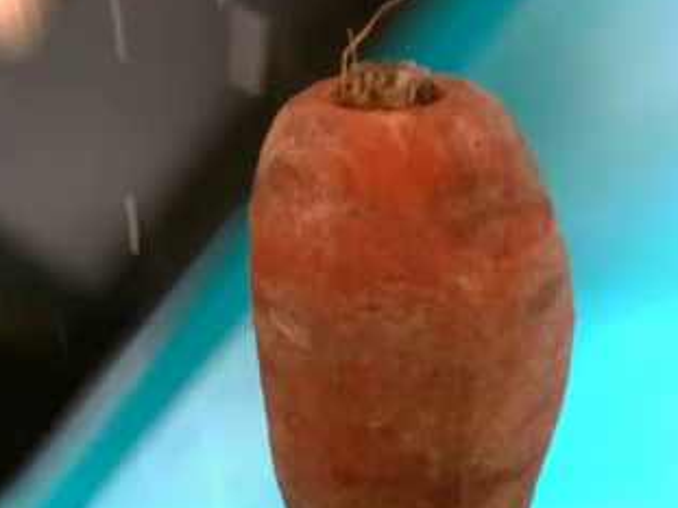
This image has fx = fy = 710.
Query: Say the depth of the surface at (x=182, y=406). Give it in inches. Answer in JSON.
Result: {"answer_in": 5.5}
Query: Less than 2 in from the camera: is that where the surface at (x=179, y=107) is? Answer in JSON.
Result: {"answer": false}
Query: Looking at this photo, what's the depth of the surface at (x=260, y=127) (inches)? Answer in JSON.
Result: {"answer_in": 4.7}
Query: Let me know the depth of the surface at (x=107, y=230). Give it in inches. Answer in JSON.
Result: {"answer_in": 5.0}
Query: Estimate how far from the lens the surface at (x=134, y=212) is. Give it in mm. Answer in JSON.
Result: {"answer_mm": 126}
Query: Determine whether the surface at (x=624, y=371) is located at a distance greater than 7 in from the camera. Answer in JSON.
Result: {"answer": false}
